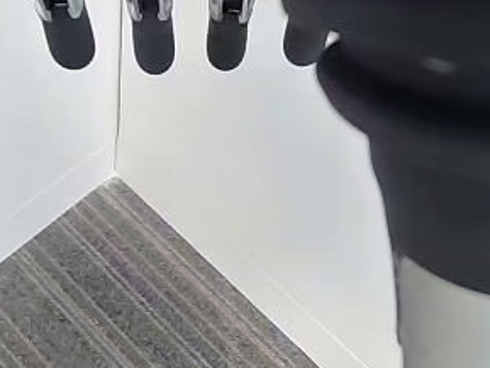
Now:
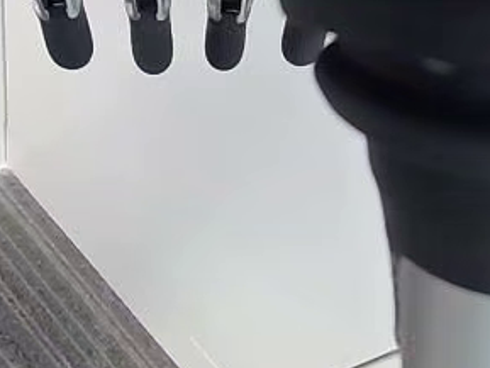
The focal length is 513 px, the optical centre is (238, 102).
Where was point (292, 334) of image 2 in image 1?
hidden
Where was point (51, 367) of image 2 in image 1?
[189, 364]
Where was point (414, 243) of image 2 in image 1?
on the gripper
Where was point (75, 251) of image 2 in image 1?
[193, 252]
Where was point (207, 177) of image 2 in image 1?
[344, 180]
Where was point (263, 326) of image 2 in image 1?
hidden
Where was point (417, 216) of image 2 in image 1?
on the gripper
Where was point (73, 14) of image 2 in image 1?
on the gripper
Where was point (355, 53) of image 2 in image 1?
on the gripper
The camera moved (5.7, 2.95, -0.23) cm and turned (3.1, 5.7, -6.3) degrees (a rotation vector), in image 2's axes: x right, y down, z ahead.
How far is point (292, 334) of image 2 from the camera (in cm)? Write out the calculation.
Same point in image 1: hidden, so can't triangulate
Depth: about 42.2 cm
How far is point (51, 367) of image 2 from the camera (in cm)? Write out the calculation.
Same point in image 1: (189, 364)
Lens distortion: small
With the camera's turn undone = (189, 364) rotated by (-3.1, -5.7, 6.3) degrees = (103, 395)
Shift in x = 103 - 51 = 52 px
Pixels from centre = 103 - 238 = -135 px
Depth = (focal length * move right - pixels from centre * move ahead) / shift = (513 * 5.7 - (-135) * (-0.23)) / 52 = (2924.1 - 31.05) / 52 = 2893.05 / 52 = 55.6 cm
